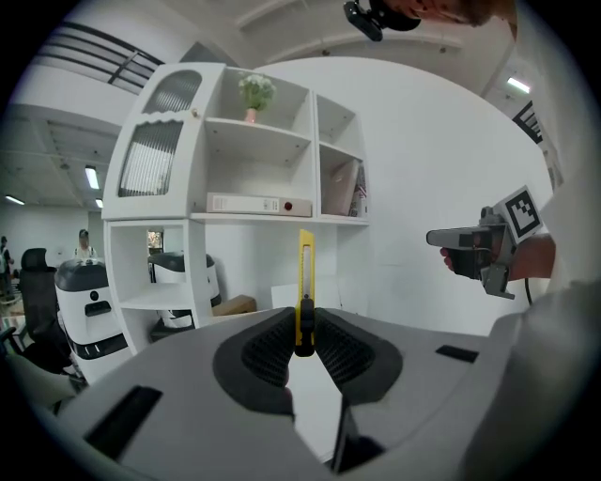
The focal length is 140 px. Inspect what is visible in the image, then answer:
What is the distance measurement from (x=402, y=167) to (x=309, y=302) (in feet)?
3.33

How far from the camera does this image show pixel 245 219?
0.40 metres

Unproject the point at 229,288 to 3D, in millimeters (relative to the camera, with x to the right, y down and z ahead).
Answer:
(-744, 517, 1332)

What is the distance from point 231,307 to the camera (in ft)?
3.11

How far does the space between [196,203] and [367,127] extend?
1145 millimetres

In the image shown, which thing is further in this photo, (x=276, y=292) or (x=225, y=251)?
(x=225, y=251)

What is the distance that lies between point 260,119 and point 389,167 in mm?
808

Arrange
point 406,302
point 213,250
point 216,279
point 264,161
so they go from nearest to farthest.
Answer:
point 264,161
point 406,302
point 216,279
point 213,250

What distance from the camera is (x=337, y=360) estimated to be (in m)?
0.07

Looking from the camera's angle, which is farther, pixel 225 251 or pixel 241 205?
pixel 225 251

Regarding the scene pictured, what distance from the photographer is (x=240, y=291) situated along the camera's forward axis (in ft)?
4.16

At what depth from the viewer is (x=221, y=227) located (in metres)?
1.35

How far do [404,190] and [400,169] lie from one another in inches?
5.49

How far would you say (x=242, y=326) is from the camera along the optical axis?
0.239 ft

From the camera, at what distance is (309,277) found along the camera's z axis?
0.11 meters

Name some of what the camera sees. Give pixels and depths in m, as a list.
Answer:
- knife (305, 282): 0.112 m

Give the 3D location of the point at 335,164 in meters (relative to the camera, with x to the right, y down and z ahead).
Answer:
(0.174, -0.378, 0.662)

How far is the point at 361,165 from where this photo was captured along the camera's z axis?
60.1 cm
